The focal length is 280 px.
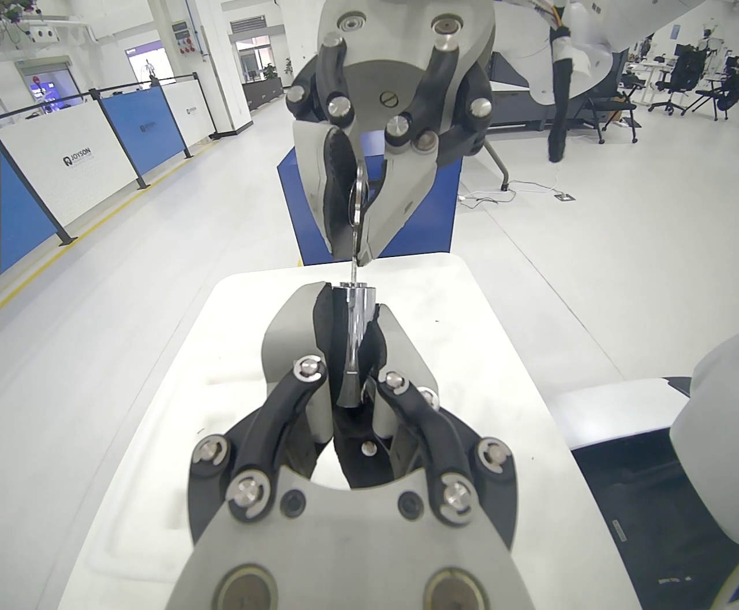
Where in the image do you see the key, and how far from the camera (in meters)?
[359, 202], 0.103 meters

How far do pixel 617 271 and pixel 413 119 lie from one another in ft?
6.57

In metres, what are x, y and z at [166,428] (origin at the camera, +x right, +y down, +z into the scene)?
(-0.264, 0.167, 0.377)

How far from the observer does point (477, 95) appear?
0.333 feet

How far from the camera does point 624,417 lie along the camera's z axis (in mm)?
564

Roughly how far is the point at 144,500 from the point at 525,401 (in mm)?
500

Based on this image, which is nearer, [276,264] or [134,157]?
[276,264]

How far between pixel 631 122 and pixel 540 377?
4511mm

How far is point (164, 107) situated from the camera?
3.93m

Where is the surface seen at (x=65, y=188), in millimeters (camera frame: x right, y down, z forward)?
(-2908, -1234, 2554)

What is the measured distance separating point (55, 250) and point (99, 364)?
2096 millimetres

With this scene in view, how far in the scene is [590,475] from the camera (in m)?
0.56

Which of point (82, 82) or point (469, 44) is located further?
point (82, 82)

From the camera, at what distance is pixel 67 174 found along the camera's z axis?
2.57 m

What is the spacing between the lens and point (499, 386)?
1.301 ft

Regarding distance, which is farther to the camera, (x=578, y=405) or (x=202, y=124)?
(x=202, y=124)

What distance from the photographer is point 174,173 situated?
3.87 m

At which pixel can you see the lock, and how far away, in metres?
[359,324], 0.110 metres

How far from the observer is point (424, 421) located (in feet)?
0.25
